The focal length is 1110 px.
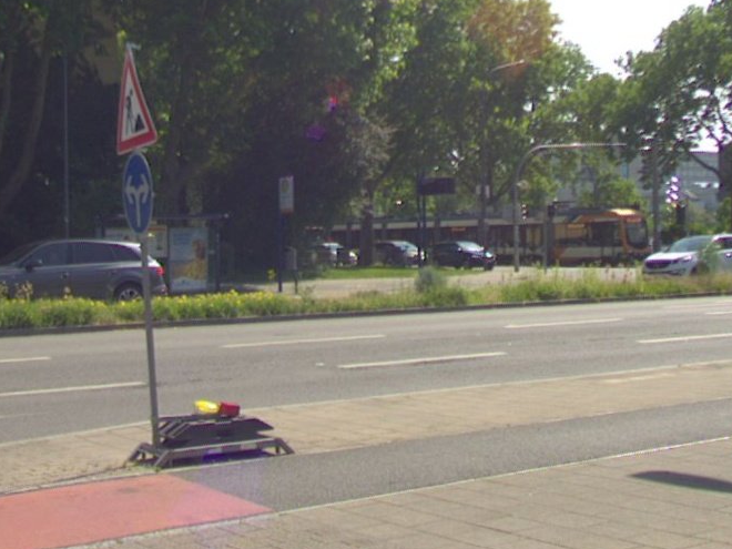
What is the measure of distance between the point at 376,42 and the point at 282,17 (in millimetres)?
4737

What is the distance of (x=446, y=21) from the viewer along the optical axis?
179 ft

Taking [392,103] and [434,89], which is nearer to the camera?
[392,103]

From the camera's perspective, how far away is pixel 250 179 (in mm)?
43345

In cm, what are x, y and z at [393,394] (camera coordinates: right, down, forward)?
(25, 116, 1123)

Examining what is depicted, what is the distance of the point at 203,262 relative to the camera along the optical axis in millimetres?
32727

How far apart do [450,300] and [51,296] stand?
8783mm

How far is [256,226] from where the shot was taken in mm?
42898

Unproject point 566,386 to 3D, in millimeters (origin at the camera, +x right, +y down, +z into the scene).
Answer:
(1998, 1098, 11599)

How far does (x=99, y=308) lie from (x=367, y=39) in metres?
20.3

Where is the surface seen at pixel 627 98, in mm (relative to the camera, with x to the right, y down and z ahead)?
(17492, -11642, 76820)

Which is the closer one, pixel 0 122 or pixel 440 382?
pixel 440 382

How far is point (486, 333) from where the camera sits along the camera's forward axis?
1887 cm

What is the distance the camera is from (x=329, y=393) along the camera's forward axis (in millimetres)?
11599

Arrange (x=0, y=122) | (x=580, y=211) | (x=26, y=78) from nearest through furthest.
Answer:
(x=0, y=122), (x=26, y=78), (x=580, y=211)

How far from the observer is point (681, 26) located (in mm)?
77849

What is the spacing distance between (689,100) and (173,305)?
6189 centimetres

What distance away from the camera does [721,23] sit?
78237mm

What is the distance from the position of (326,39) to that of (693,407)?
29331mm

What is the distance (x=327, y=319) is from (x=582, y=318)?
4.91m

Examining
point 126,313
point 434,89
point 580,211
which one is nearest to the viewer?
point 126,313

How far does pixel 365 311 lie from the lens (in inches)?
899

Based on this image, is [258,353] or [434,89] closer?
[258,353]
